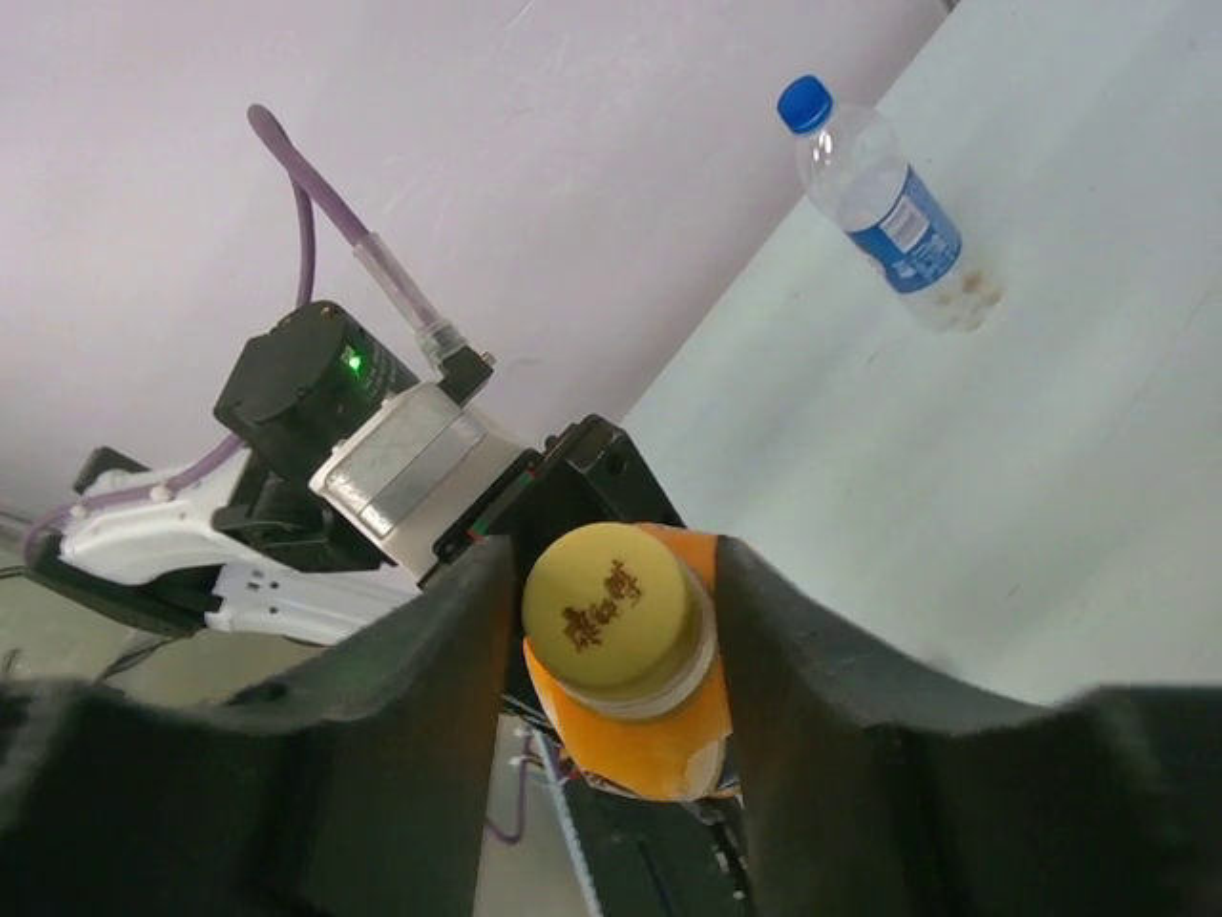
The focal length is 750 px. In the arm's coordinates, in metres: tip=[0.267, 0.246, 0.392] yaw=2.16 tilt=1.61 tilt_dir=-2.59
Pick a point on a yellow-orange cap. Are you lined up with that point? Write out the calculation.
Yellow-orange cap: pixel (608, 600)
Spot straight below the gripper: (1174, 880)
Gap right in the image ≈ 0.007 m (as if seen from straight overhead; perspective puts the point's pixel left of the landing spot)
Gap up in the image ≈ -0.019 m (as if seen from straight overhead; perspective puts the point's pixel above the landing spot)
Image right, in the arm's axes = (cos(yaw), sin(yaw)) = (cos(2.16), sin(2.16)) = (-0.556, 0.831)
Image up, in the arm's axes = (-sin(yaw), cos(yaw)) = (-0.831, -0.556)
Move = gap right × image right + gap up × image up = 0.007 × (-0.556, 0.831) + (-0.019) × (-0.831, -0.556) = (0.012, 0.016) m
Target = tip + move = (0.267, 0.246) + (0.012, 0.016) = (0.279, 0.262) m
Distance to move = √(0.012² + 0.016²) = 0.02000 m
Lined up (within 0.02 m)? 0.02000 ≥ 0.02, so no
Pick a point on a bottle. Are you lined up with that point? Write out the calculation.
Bottle: pixel (860, 180)
Spot straight below the gripper: (1174, 880)
Gap right in the image ≈ 0.033 m (as if seen from straight overhead; perspective puts the point's pixel left of the landing spot)
Gap up in the image ≈ 0.365 m
Image right, in the arm's axes = (cos(yaw), sin(yaw)) = (cos(2.16), sin(2.16)) = (-0.556, 0.831)
Image up, in the arm's axes = (-sin(yaw), cos(yaw)) = (-0.831, -0.556)
Move = gap right × image right + gap up × image up = 0.033 × (-0.556, 0.831) + 0.365 × (-0.831, -0.556) = (-0.322, -0.176) m
Target = tip + move = (0.267, 0.246) + (-0.322, -0.176) = (-0.055, 0.070) m
Distance to move = √((-0.322)² + (-0.176)²) = 0.367 m
Lined up (within 0.02 m)? 0.367 ≥ 0.02, so no
